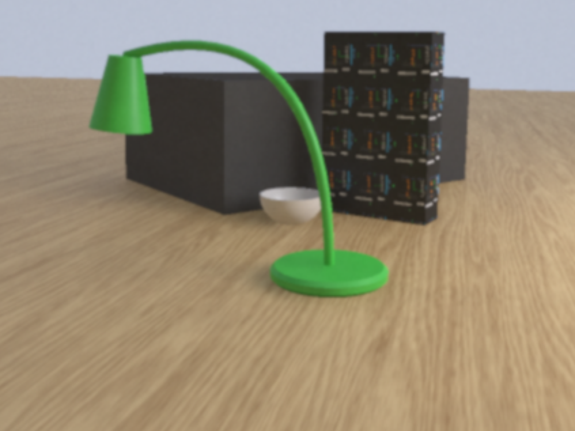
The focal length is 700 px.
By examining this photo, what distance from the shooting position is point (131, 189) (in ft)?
4.486

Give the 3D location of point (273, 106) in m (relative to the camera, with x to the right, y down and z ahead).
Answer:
(-0.023, -0.183, 1.179)

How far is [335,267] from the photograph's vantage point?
32.82 inches

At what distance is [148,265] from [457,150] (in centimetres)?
81.1

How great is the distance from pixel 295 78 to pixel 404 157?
64.3cm

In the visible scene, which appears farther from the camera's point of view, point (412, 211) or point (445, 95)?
point (445, 95)

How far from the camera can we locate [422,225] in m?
1.106

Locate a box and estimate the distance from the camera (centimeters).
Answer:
[384,123], 110.6 centimeters

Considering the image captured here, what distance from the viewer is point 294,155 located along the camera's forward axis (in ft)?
4.015

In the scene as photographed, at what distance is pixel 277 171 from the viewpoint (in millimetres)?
1210

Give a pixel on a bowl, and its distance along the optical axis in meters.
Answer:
(291, 208), 1.071 meters

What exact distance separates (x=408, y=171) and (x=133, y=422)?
2.231 ft

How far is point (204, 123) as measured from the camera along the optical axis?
1181mm

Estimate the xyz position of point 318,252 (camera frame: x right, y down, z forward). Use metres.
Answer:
(0.040, 0.046, 0.894)

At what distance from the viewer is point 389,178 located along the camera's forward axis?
1.120 m

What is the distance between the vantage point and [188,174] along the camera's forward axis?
1251 millimetres

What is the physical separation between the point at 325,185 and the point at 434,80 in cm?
35.1
